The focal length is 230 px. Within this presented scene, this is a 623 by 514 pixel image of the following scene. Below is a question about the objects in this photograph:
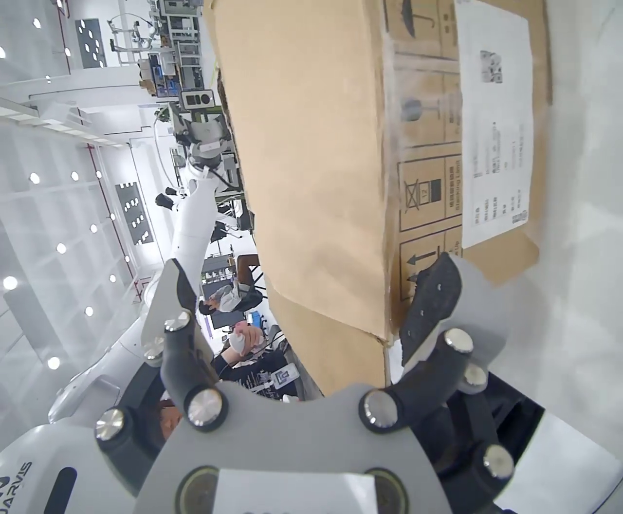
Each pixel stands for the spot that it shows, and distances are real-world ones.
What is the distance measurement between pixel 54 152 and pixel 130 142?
5.161ft

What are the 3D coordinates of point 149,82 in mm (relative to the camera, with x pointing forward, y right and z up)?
(4919, -3424, 3767)

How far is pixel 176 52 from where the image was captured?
4.44 m

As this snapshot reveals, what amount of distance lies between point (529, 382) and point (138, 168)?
24.660ft

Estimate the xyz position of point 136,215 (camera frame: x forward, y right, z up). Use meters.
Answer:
(6.072, -4.420, 0.923)

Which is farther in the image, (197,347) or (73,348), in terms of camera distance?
(73,348)

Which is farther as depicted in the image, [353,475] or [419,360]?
[419,360]

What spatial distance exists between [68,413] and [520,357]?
712 mm

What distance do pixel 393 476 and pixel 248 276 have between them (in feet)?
10.10

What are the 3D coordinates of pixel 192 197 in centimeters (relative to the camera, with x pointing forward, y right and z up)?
(49.4, -23.5, 11.2)

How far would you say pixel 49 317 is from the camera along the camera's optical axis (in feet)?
12.43

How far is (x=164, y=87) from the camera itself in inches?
196.06

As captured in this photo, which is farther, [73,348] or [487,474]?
[73,348]

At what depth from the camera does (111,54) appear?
4743 mm

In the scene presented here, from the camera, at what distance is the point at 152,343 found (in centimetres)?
8.4

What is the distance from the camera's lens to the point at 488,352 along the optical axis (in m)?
0.07

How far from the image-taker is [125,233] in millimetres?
6089

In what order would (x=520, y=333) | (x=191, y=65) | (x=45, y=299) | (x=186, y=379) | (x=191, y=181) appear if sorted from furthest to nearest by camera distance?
1. (x=191, y=65)
2. (x=45, y=299)
3. (x=191, y=181)
4. (x=520, y=333)
5. (x=186, y=379)

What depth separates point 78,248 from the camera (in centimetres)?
487.5

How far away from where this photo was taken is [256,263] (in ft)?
10.13

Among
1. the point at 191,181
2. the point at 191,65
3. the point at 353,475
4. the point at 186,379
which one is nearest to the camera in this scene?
the point at 353,475

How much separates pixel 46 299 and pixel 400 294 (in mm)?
5963
